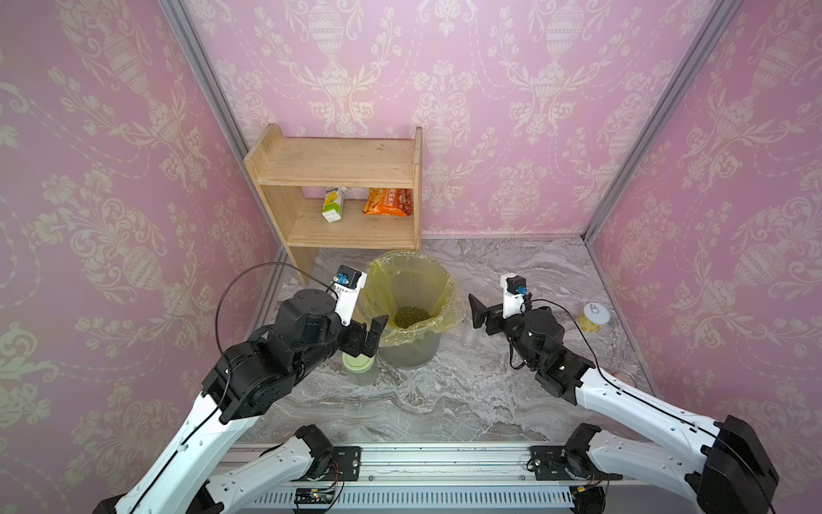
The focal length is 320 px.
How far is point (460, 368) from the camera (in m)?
0.906
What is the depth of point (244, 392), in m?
0.369
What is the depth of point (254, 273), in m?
1.086
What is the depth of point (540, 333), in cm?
55.9
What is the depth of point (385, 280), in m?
0.844
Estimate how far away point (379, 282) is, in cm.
83.3
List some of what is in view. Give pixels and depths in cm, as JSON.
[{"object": "green white carton box", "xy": [332, 210], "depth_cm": 94.2}, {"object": "wooden two-tier shelf", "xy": [298, 222], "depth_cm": 97.9}]
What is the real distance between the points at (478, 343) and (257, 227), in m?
0.834
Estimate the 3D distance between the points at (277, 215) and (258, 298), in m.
0.393
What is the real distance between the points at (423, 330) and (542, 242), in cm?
74.8
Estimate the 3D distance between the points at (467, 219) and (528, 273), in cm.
29.7
